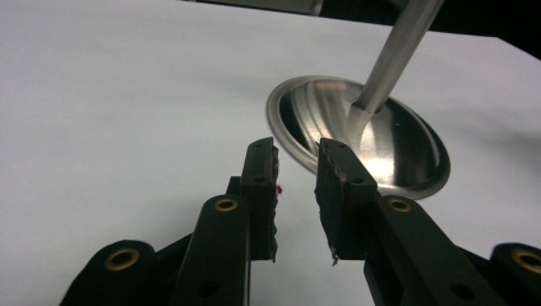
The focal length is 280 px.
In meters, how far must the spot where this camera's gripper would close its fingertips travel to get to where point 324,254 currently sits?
0.057

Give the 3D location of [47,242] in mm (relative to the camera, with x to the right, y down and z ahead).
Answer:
(-92, 37, 114)

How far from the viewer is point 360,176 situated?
79 millimetres

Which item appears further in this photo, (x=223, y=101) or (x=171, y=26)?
(x=171, y=26)

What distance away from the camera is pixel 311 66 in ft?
0.940

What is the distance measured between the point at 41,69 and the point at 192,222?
16.5 centimetres

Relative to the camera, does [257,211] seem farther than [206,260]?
Yes

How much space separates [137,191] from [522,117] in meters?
0.389

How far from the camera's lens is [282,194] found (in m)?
0.158

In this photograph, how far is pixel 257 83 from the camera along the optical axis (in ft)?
0.790

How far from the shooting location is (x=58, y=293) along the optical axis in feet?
0.335

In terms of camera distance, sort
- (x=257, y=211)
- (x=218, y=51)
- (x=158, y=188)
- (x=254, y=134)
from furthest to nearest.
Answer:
(x=218, y=51) > (x=254, y=134) > (x=158, y=188) > (x=257, y=211)

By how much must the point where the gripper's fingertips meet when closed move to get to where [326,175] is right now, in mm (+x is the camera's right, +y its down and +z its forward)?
(9, 5, -19)

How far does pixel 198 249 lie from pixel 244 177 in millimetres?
26

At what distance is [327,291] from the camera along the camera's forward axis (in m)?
0.123

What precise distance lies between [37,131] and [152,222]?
9.1cm

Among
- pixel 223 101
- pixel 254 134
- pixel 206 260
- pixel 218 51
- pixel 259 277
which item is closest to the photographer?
pixel 206 260

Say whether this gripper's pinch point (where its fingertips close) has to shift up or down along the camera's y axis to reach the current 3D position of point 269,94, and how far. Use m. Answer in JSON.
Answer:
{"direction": "up", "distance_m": 0.049}

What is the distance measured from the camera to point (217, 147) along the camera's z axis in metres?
0.175

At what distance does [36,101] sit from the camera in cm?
17.0

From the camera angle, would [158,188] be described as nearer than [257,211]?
No

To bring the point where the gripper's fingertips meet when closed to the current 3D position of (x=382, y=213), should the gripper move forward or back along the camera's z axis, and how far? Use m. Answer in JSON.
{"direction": "back", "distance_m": 0.043}

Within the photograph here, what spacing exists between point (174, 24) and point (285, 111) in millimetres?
173

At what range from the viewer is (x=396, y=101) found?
10.02 inches

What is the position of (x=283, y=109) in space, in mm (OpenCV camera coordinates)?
(10, -34, 213)

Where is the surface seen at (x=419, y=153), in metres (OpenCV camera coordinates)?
(0.111, 0.000, 0.206)

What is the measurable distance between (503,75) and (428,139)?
0.298 metres
